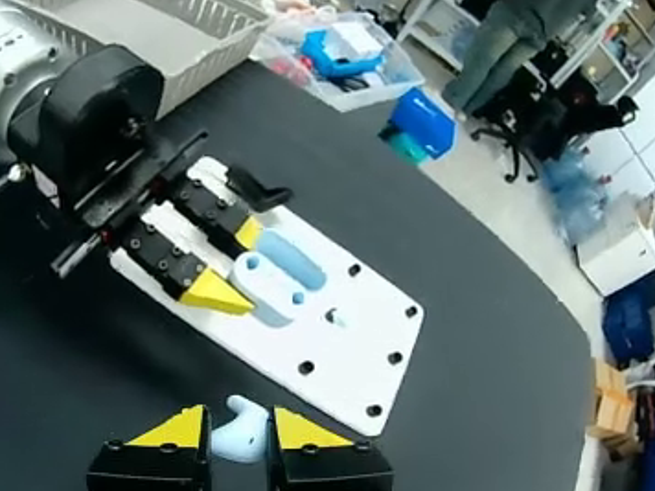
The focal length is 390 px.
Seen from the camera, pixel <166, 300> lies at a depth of 307 mm.
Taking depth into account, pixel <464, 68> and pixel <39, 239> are 2521 mm apart.
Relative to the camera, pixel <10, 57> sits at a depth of 154 mm.
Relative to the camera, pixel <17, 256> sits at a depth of 260 mm.
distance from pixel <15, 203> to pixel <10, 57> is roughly 181 mm
